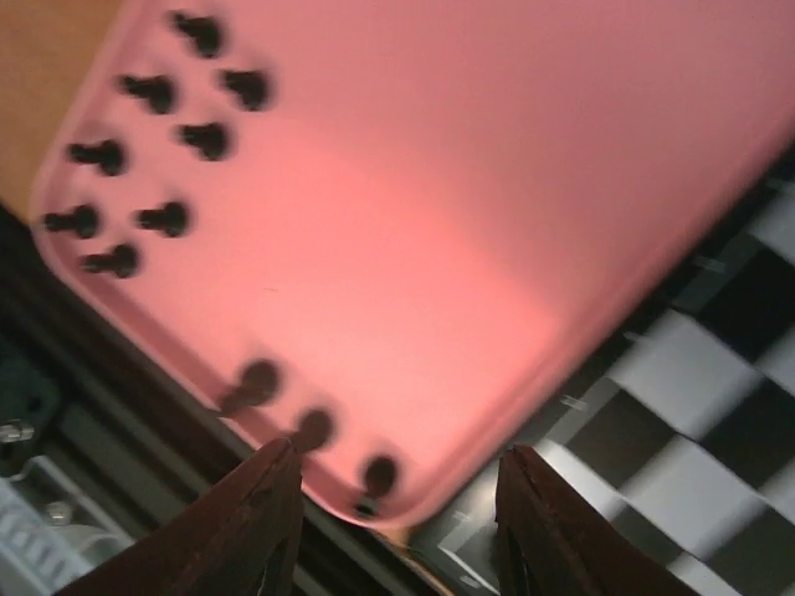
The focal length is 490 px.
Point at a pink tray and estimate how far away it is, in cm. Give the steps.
Position in the image: (467, 179)
Endpoints: (49, 263), (672, 263)
Apparent size = 672 - 49 = 623 px
Actual size ≈ 25.4 cm
Distance = focal length * actual size / apparent size = 490 * 25.4 / 623 = 20.0 cm
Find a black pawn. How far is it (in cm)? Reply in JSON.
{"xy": [81, 220], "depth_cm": 21.4}
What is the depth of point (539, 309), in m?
0.18
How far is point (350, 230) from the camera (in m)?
0.20
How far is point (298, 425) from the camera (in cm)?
21.4
